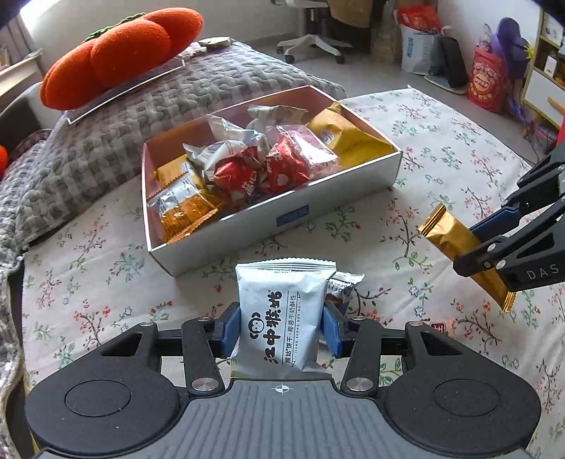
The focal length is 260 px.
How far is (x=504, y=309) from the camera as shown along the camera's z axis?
0.477 ft

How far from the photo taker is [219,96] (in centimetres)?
32.6

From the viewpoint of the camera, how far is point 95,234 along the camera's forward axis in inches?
10.65

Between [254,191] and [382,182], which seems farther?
[382,182]

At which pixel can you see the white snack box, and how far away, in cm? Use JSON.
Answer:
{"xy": [283, 215], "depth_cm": 22.6}

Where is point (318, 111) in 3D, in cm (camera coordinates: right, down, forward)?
(5.0, -18.9, 34.0)

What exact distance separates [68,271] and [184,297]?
176mm

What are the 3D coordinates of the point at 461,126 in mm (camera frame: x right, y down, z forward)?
(303, -200, 343)

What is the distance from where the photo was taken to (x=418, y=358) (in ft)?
0.214

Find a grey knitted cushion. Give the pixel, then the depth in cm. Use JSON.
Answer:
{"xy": [141, 113], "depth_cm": 30.3}

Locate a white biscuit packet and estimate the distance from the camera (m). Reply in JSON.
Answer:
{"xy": [281, 311], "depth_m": 0.141}

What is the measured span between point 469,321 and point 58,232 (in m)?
0.496

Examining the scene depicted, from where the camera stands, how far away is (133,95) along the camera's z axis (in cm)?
34.7

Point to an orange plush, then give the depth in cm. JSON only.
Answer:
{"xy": [117, 53], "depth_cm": 26.7}

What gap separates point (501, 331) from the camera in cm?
16.2

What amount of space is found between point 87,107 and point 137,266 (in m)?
0.343

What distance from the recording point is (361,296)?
0.203 m

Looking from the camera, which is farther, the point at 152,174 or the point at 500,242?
the point at 152,174

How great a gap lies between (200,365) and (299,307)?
3.12 inches

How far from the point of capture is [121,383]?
53mm

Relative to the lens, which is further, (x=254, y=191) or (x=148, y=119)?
(x=148, y=119)
